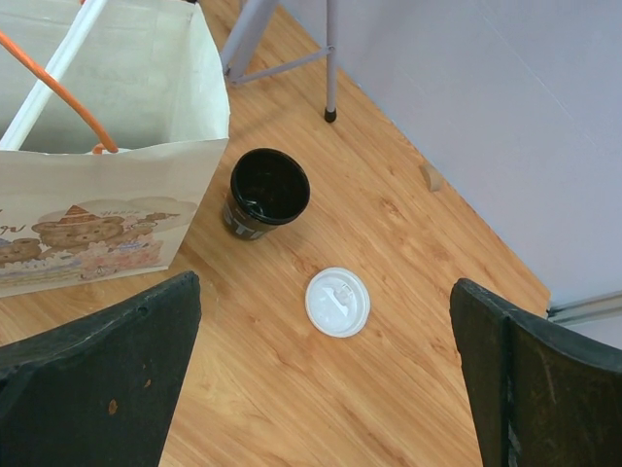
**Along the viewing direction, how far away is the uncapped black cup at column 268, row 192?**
The uncapped black cup at column 268, row 192 sits about 20.6 inches away.

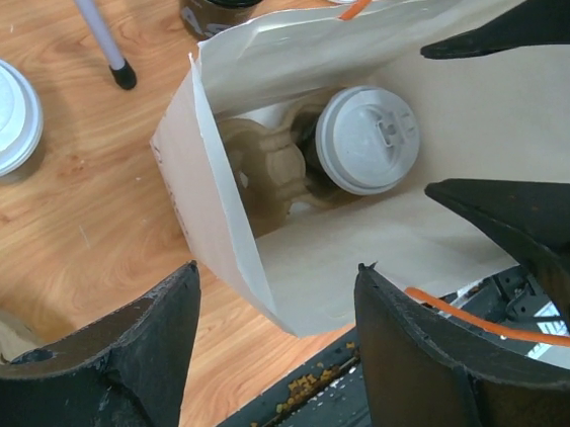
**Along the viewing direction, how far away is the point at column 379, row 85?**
The point at column 379, row 85 sits about 15.3 inches away.

